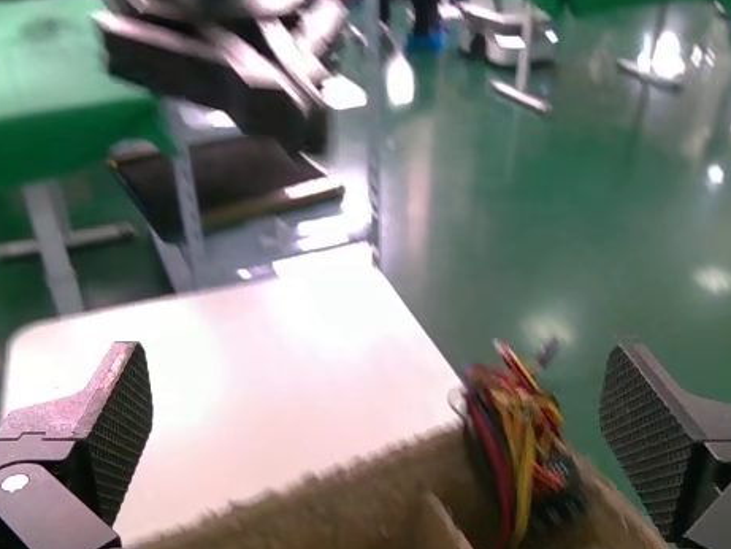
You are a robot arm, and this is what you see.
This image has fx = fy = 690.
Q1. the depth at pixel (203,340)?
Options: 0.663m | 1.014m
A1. 1.014m

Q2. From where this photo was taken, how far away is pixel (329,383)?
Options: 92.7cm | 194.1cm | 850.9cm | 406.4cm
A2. 92.7cm

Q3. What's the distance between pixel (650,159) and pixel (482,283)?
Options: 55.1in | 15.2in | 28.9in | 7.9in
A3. 55.1in

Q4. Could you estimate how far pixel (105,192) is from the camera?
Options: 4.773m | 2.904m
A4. 2.904m

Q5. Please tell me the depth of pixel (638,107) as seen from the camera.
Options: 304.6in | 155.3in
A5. 155.3in

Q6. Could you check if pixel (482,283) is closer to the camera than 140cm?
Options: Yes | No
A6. No

